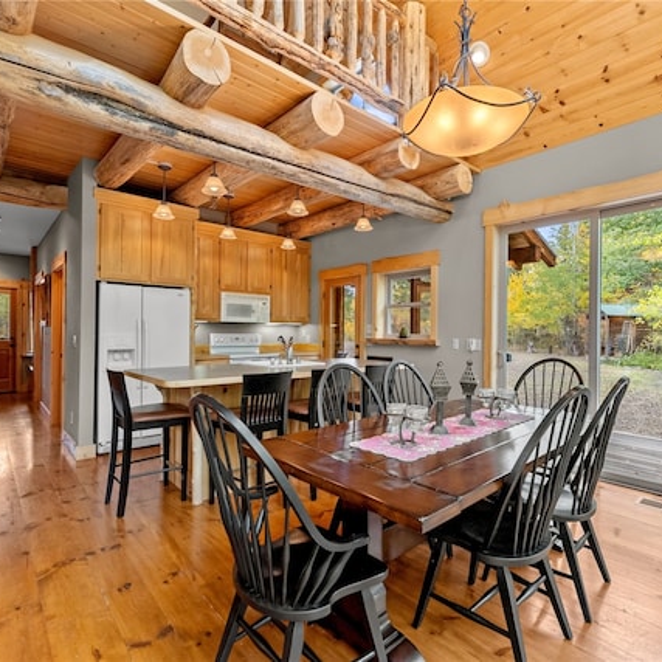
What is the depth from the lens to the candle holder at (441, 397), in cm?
198.7
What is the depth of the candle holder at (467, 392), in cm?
214.9
